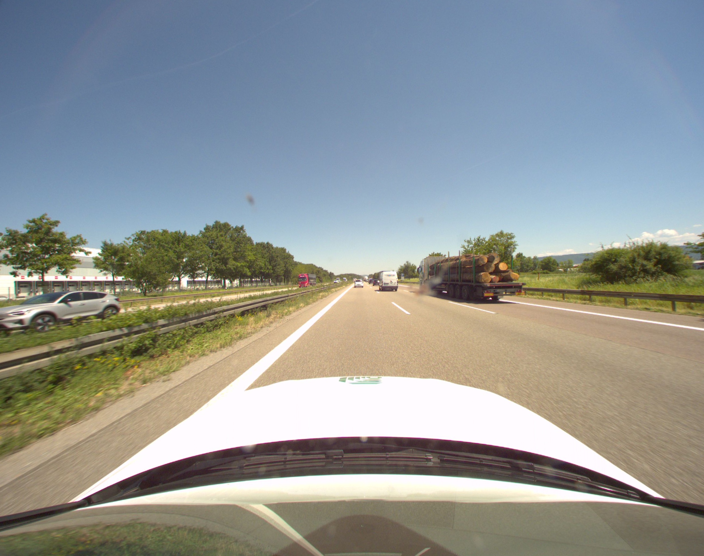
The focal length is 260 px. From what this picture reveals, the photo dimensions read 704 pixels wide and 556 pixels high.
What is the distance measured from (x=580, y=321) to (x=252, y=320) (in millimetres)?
11519

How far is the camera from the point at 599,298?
54.8 ft

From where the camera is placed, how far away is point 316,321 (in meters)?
9.72

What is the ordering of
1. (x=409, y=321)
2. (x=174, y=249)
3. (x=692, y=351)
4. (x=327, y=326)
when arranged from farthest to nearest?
(x=174, y=249), (x=409, y=321), (x=327, y=326), (x=692, y=351)

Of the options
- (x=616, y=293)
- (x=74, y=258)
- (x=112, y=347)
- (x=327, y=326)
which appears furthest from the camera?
(x=74, y=258)

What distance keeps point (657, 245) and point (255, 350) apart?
994 inches

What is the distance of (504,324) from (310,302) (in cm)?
1183

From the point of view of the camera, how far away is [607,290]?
16.9 meters

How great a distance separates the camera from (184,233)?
5899 centimetres

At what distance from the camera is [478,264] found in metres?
16.9

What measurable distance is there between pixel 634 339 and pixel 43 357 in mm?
11371

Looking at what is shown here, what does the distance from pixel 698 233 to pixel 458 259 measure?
1217cm

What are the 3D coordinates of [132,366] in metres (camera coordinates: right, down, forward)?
(-3.83, 1.51, 4.49)

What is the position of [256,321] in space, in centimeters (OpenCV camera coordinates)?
(-364, 161, 952)

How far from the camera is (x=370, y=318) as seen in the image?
1044 cm

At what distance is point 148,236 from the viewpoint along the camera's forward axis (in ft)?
205

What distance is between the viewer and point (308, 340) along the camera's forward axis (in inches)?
260

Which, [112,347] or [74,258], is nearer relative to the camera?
[112,347]

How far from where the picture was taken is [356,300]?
62.4ft

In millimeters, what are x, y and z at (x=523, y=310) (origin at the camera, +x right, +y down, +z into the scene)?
(7764, 1562, 12279)

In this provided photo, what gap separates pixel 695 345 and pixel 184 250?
231ft

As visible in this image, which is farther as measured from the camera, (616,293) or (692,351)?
(616,293)

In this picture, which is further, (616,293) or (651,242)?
(651,242)
